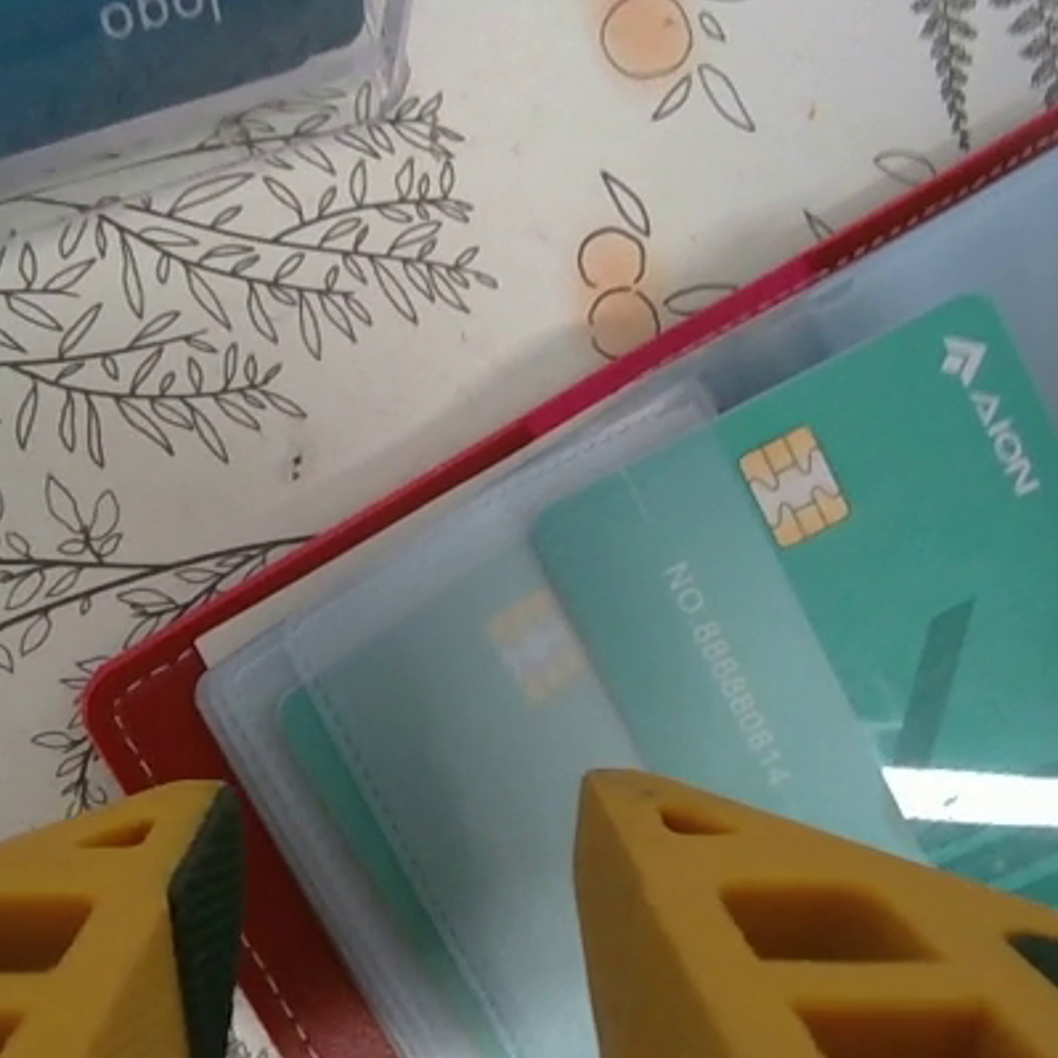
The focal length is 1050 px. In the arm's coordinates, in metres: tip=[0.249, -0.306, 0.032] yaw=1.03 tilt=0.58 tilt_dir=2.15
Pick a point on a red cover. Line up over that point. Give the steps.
Red cover: pixel (149, 730)
Going straight down, the gripper lands at: (371, 792)
Error right in the picture ≈ -0.021 m
Error up in the picture ≈ 0.006 m
Picture right, in the arm's axes = (cos(yaw), sin(yaw)) = (cos(1.03), sin(1.03)) = (0.515, 0.857)
Picture up, in the arm's axes = (-sin(yaw), cos(yaw)) = (-0.857, 0.515)
Move = error right × picture right + error up × picture up = -0.021 × (0.515, 0.857) + 0.006 × (-0.857, 0.515) = (-0.016, -0.015) m
Goal = tip + move = (0.249, -0.306) + (-0.016, -0.015) = (0.233, -0.321) m
Length of the move = √((-0.016)² + (-0.015)²) = 0.022 m
Lined up to begin with (within 0.02 m)? 0.022 ≥ 0.02, so no
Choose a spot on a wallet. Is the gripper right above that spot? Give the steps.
Wallet: pixel (804, 558)
Going straight down, the gripper lands at: (371, 792)
Error right in the picture ≈ 0.047 m
Error up in the picture ≈ 0.022 m
Picture right, in the arm's axes = (cos(yaw), sin(yaw)) = (cos(1.03), sin(1.03)) = (0.515, 0.857)
Picture up, in the arm's axes = (-sin(yaw), cos(yaw)) = (-0.857, 0.515)
Move = error right × picture right + error up × picture up = 0.047 × (0.515, 0.857) + 0.022 × (-0.857, 0.515) = (0.005, 0.052) m
Goal = tip + move = (0.249, -0.306) + (0.005, 0.052) = (0.254, -0.254) m
Length of the move = √(0.005² + 0.052²) = 0.052 m
Lined up (within 0.02 m)? 0.052 ≥ 0.02, so no
